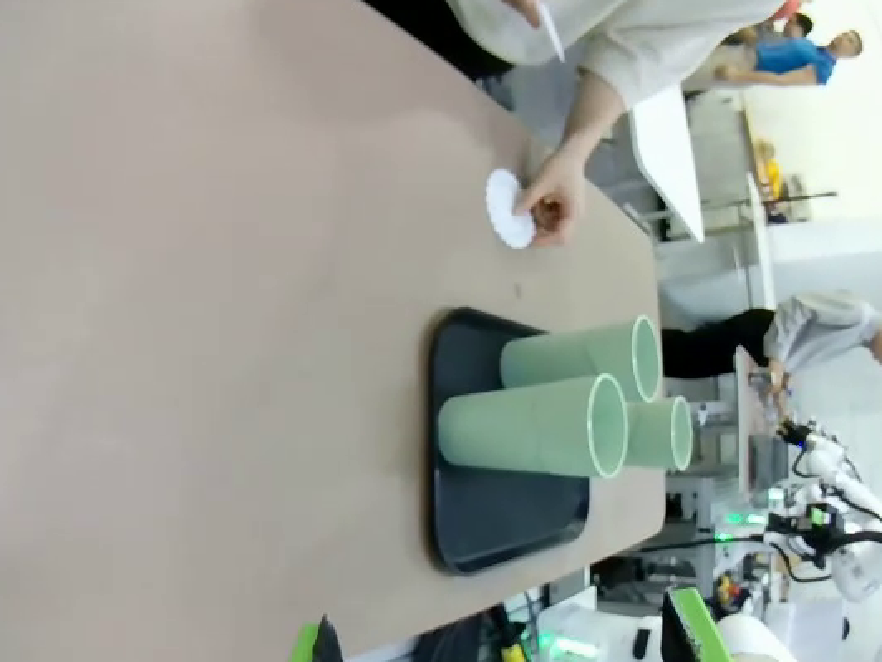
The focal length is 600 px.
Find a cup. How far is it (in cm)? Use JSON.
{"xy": [564, 427], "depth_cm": 47.4}
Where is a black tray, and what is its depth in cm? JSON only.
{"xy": [494, 518], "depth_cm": 63.0}
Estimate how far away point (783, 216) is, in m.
3.948
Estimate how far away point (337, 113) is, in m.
0.473
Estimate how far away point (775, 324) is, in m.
2.282
